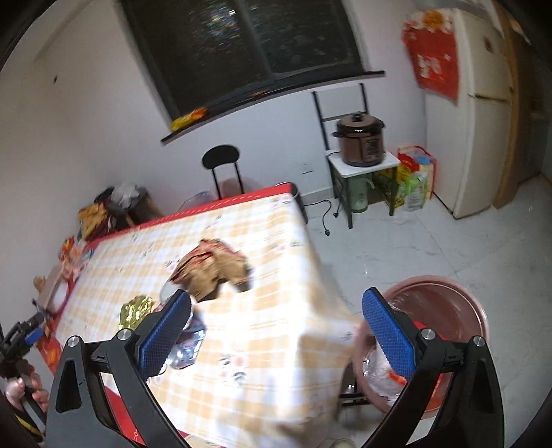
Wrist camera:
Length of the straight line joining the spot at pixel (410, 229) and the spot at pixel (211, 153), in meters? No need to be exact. About 1.32 meters.
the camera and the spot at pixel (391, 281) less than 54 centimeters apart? No.
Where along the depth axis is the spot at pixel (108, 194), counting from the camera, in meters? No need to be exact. About 1.27 meters.
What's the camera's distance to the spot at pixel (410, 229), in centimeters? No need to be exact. About 120 centimeters.
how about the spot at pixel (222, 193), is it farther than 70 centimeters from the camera Yes.
